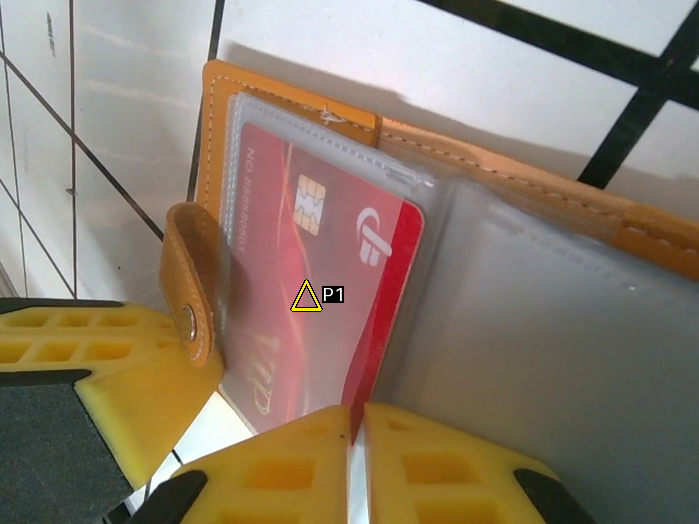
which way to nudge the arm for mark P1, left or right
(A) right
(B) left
B
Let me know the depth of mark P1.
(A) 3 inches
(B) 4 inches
B
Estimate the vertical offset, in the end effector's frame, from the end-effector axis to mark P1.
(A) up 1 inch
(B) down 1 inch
A
